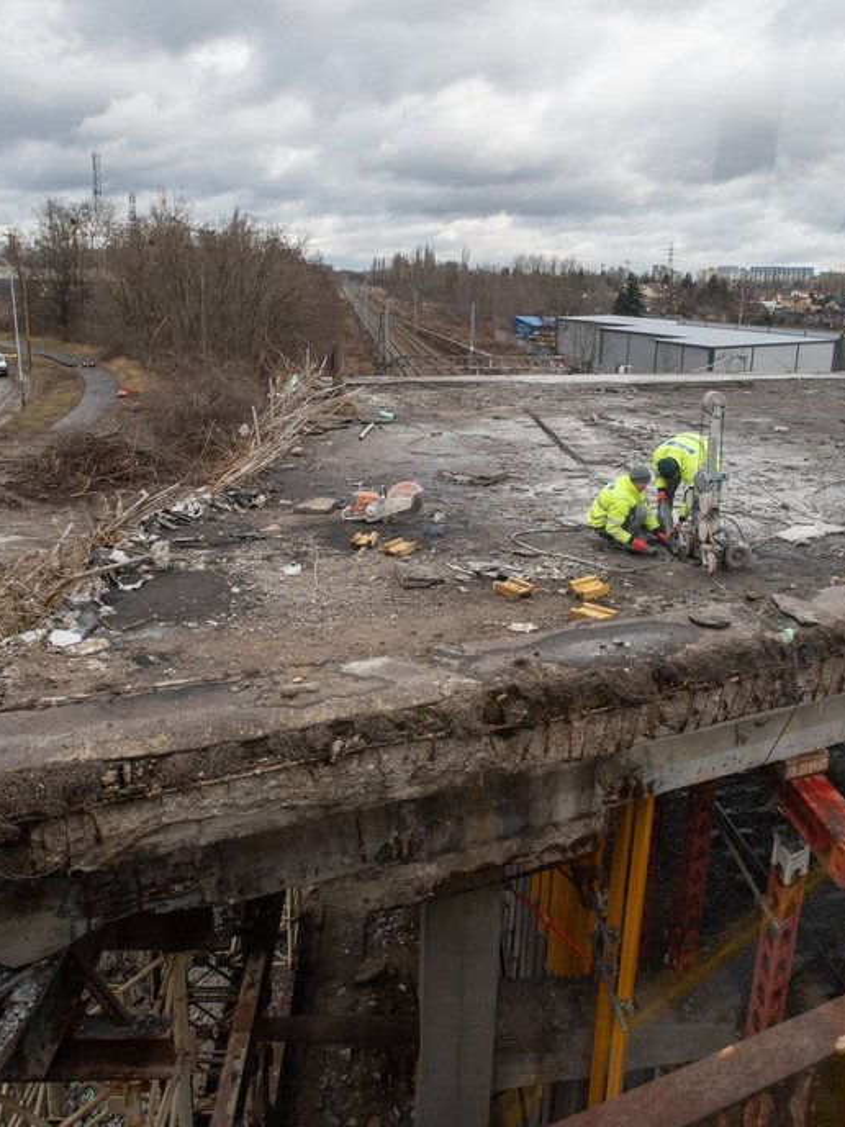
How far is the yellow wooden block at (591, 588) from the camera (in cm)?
620.7
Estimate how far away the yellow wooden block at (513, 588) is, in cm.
620.9
